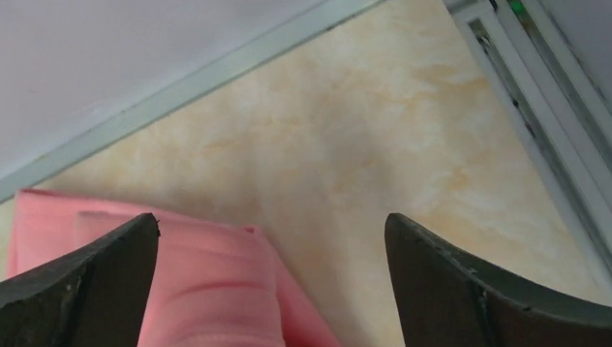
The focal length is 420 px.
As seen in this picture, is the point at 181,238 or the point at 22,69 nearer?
the point at 181,238

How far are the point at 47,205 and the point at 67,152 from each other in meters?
0.060

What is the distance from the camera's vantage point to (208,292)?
0.191 meters

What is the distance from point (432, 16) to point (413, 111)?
68 mm

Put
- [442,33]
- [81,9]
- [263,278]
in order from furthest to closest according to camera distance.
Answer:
[442,33]
[81,9]
[263,278]

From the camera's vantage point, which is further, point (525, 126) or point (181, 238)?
point (525, 126)

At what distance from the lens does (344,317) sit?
0.889 feet

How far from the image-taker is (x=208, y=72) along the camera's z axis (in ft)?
1.106

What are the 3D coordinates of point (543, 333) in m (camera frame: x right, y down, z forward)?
(0.035, 0.024, 0.064)

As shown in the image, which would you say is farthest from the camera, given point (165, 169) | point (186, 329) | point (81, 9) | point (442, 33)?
point (165, 169)

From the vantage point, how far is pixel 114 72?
0.320 meters

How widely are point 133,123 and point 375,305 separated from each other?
0.246 metres

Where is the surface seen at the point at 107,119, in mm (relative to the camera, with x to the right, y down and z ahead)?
(-179, -48, 364)

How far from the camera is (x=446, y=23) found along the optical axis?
283 millimetres

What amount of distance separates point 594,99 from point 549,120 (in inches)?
1.20

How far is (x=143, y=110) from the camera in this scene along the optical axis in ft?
1.157

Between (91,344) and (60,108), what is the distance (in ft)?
0.999

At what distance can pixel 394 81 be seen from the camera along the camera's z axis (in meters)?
0.287

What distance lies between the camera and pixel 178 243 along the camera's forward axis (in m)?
0.201

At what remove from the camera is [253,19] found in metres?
0.318

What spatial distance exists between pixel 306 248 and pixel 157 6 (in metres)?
0.193

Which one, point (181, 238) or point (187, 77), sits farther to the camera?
point (187, 77)

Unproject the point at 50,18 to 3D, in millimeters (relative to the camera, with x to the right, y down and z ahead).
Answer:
(-162, -98, 252)
